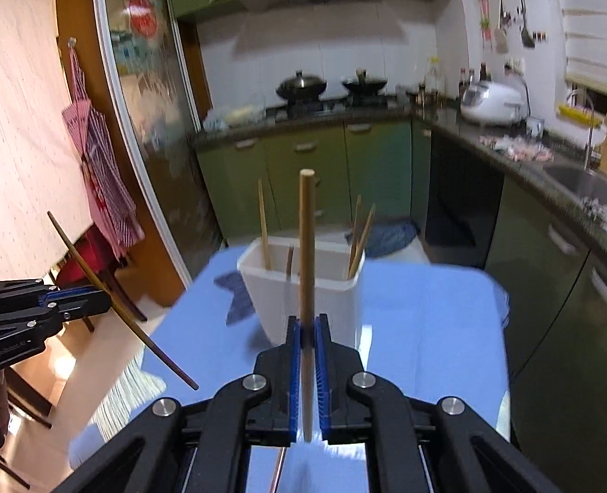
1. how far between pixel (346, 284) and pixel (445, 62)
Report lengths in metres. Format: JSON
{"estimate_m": 2.13}
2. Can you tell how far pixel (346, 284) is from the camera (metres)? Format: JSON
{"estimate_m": 0.29}
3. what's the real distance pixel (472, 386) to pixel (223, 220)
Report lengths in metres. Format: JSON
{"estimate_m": 1.78}
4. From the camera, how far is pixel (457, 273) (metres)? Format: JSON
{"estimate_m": 0.48}
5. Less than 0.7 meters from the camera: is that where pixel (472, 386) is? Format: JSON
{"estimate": true}
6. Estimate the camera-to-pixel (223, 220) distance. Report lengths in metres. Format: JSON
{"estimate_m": 1.87}
